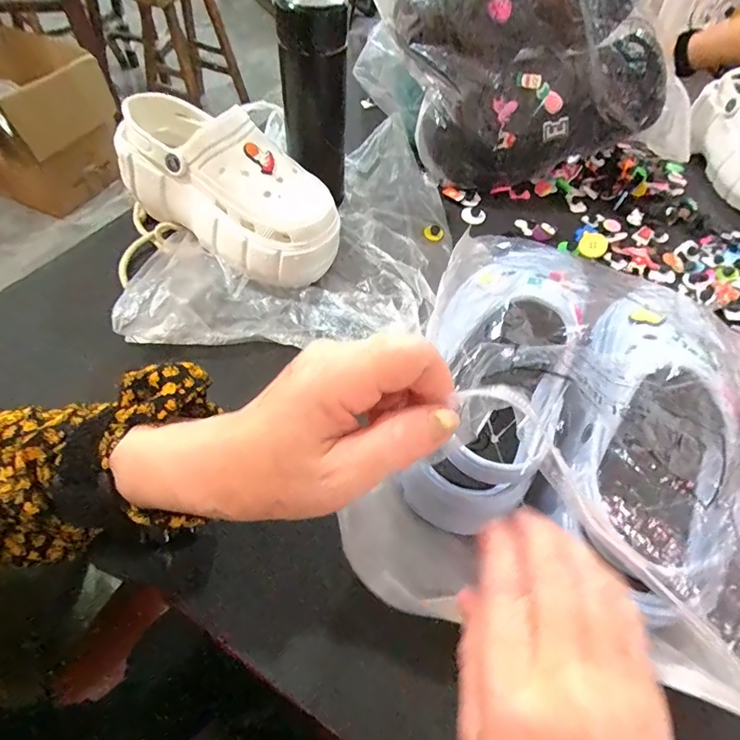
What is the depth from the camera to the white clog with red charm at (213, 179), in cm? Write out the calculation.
Opposite edges: (122, 115), (338, 248)
Actual span parallel to the image plane ≈ 24.5 cm
Span in the image = √((338 - 122)² + (248 - 115)²) = 254 px
Focal length ≈ 460 px
Distance = focal length · actual span / span in the image = 460 · 24.5 / 254 = 44.4 cm
